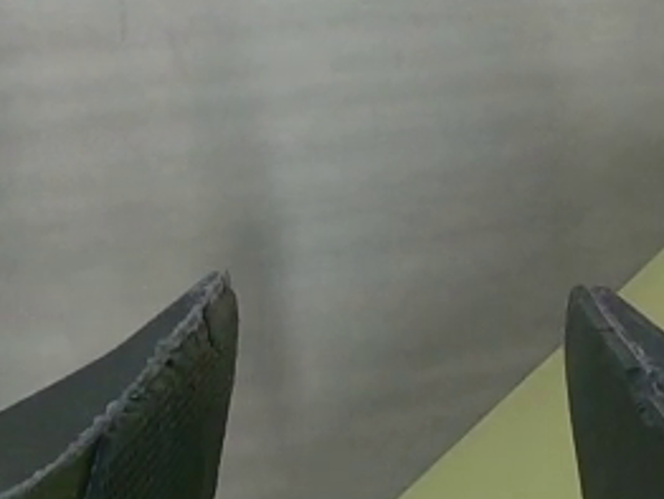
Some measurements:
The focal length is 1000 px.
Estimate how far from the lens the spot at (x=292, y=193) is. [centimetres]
28.9
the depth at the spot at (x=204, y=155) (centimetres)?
28.4
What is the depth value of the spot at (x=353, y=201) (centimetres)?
29.2
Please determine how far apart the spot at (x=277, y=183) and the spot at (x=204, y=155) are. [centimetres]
2.2
